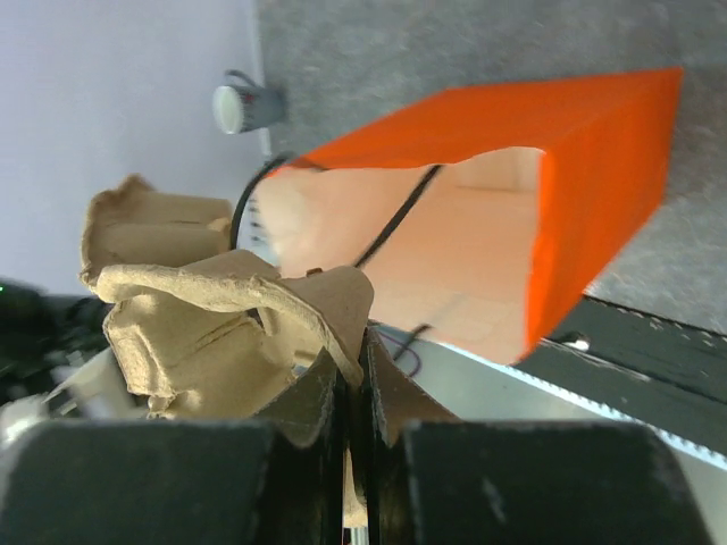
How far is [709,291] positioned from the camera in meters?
0.377

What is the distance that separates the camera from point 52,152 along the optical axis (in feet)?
2.029

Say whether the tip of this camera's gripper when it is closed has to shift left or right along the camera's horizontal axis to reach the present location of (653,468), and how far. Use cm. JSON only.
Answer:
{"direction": "right", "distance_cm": 2.3}

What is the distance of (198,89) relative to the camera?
735mm

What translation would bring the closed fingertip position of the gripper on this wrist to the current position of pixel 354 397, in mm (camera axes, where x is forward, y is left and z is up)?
(-54, -1, -6)

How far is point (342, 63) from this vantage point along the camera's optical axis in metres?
0.594

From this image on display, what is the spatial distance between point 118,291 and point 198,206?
0.074 metres

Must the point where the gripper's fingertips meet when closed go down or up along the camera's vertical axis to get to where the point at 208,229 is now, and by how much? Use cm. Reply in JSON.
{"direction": "up", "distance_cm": 4.0}

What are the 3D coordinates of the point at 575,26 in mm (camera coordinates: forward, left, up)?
(389, -190, 219)

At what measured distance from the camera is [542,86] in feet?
1.240

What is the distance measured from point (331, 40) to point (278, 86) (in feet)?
0.456

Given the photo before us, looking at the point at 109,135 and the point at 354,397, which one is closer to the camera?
the point at 354,397

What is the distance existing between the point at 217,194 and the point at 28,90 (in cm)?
30.7

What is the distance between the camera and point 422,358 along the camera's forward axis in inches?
25.64

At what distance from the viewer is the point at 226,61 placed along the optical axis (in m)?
0.755

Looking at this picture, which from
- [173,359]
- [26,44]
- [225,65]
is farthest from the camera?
[225,65]

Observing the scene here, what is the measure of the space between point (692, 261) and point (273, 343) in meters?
0.383

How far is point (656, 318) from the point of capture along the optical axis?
0.412 metres

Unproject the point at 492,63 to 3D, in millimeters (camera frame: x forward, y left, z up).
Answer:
(451, -134, 215)

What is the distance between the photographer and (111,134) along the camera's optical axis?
0.664m

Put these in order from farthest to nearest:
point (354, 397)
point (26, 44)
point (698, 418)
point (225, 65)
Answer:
point (225, 65), point (26, 44), point (698, 418), point (354, 397)

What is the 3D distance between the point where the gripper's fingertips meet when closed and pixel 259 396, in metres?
0.053

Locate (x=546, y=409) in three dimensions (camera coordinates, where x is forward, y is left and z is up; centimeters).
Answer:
(52.3, -22.0, -16.1)

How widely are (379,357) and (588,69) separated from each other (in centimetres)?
39.9

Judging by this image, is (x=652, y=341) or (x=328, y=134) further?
(x=328, y=134)

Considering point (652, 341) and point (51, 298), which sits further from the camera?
point (652, 341)

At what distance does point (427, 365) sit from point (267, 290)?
558 millimetres
